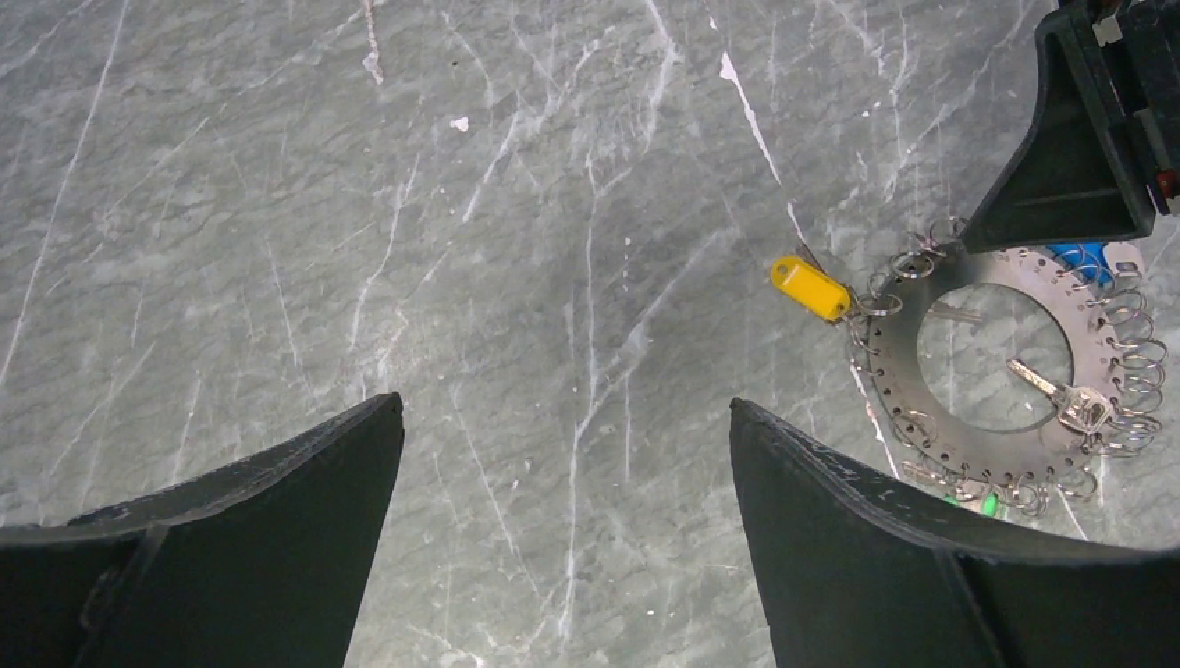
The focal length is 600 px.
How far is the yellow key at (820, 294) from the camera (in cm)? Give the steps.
Physical span: about 4.8 cm
Endpoints: (775, 263), (845, 311)
Span in pixels = sqrt((845 - 775)^2 + (311 - 263)^2) = 85 px
Distance from the camera = focal length * physical span / span in pixels = 600 * 4.8 / 85 = 33.9 cm
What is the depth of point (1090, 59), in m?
0.232
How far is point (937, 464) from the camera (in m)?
0.326
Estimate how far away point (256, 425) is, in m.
0.351
